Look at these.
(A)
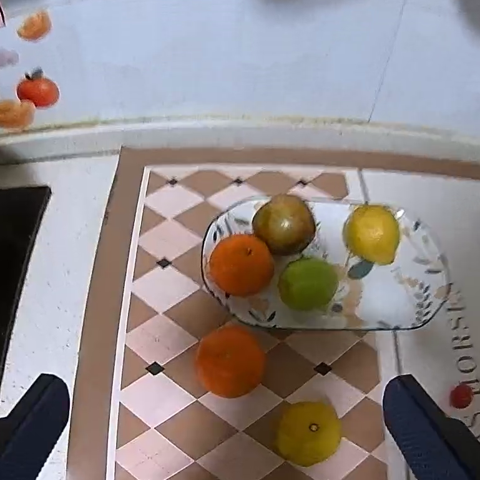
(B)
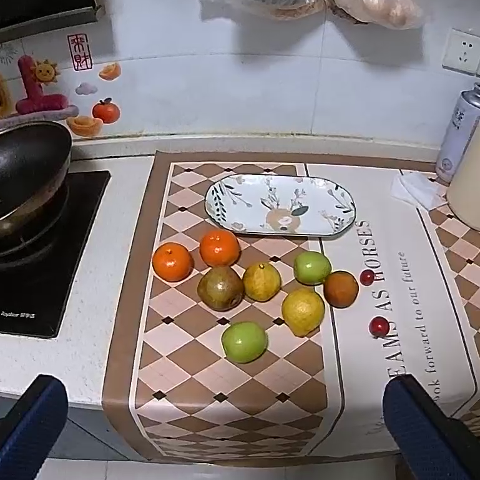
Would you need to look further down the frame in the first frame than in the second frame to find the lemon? no
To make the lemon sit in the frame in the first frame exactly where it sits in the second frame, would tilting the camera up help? yes
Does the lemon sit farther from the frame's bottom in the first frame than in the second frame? yes
